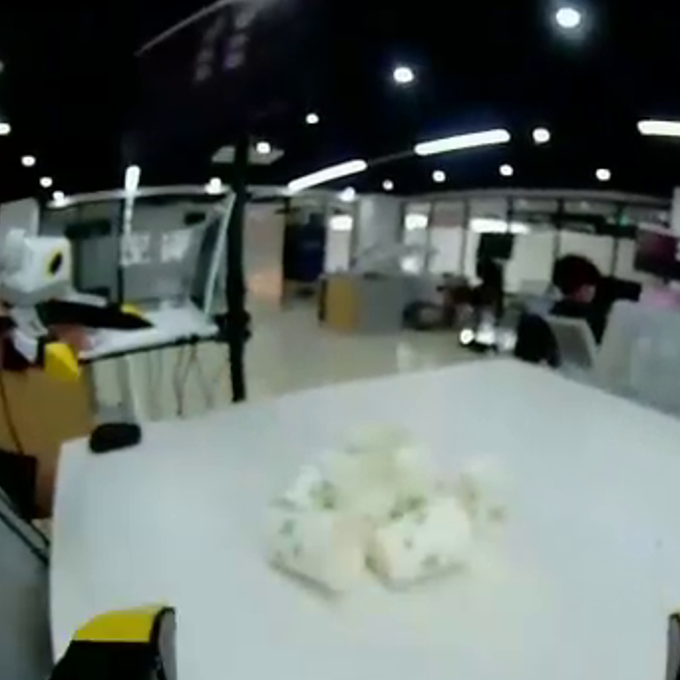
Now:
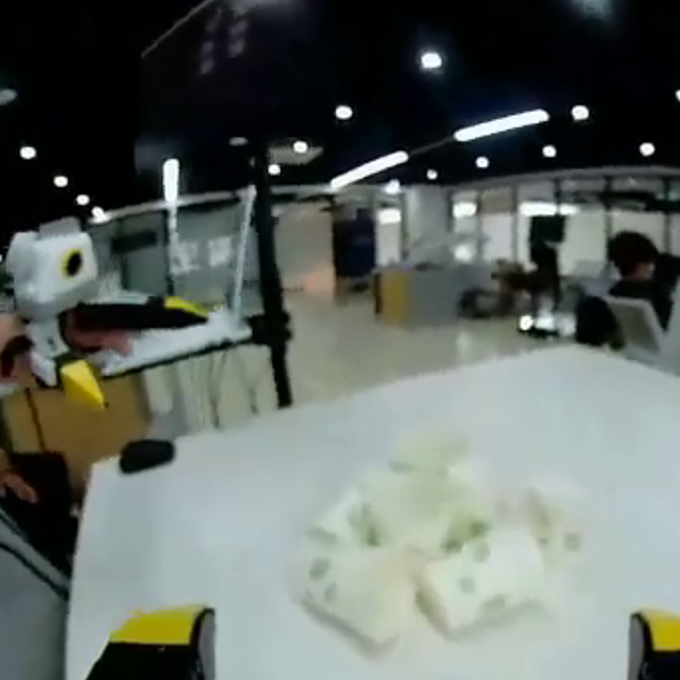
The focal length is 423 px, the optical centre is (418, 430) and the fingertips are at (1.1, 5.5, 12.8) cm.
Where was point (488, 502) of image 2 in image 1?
[428, 481]
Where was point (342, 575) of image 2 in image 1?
[307, 534]
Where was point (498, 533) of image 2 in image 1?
[434, 505]
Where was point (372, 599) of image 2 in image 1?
[330, 555]
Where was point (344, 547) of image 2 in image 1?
[307, 512]
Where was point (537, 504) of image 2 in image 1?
[468, 484]
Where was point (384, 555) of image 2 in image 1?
[342, 519]
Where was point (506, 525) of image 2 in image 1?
[441, 499]
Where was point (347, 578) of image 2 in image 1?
[311, 536]
